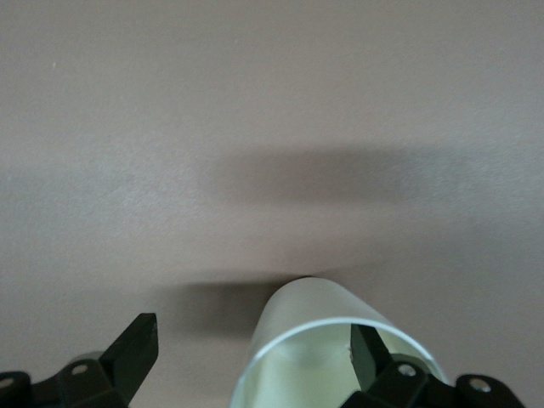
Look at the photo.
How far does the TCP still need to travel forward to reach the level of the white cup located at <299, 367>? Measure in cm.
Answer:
Around 2.7cm forward.
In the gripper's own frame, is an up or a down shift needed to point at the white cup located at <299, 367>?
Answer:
Move down.
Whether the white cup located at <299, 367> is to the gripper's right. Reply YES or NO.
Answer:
YES
